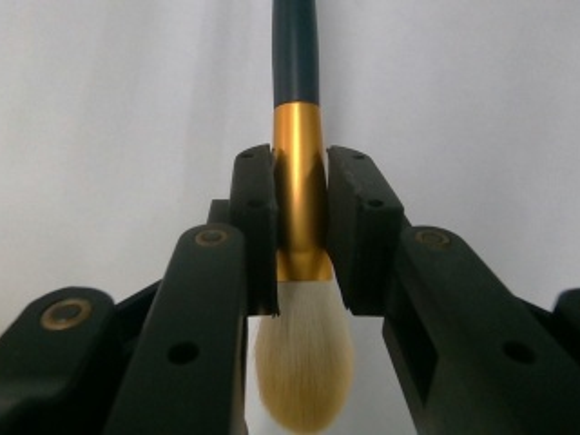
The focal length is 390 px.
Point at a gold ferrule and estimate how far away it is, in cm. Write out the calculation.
Location: (299, 171)
Edges: (299, 102), (304, 279)
Size in pixels = √((304 - 299)² + (279 - 102)²) = 177 px
Actual size ≈ 4.6 cm
Depth = focal length × actual size / size in pixels = 390 × 4.6 / 177 = 10.1 cm
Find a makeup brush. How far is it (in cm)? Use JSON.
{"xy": [305, 356], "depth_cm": 9.3}
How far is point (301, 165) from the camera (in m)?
0.101
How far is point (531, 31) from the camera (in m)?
0.157
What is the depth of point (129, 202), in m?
0.170
